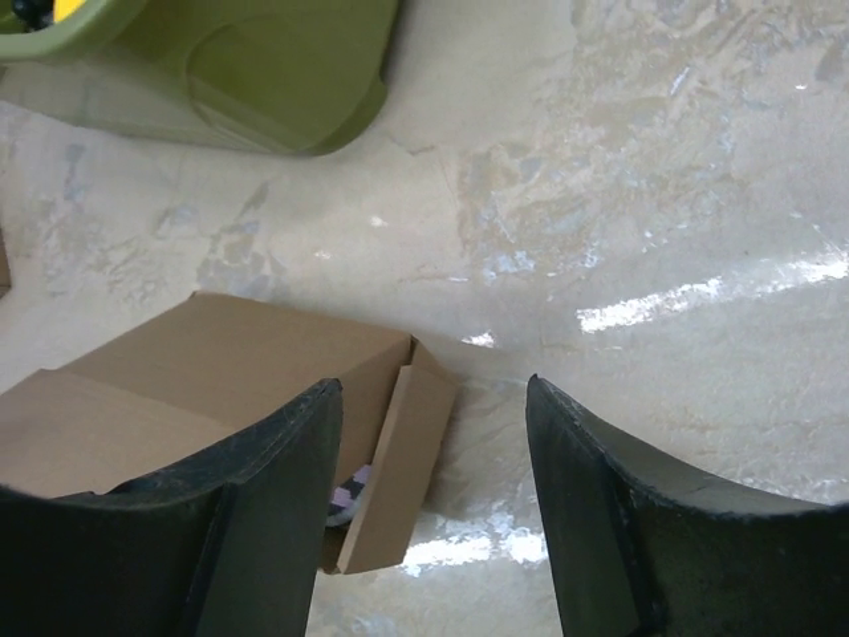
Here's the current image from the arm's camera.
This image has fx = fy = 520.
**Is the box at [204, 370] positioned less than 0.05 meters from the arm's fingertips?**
No

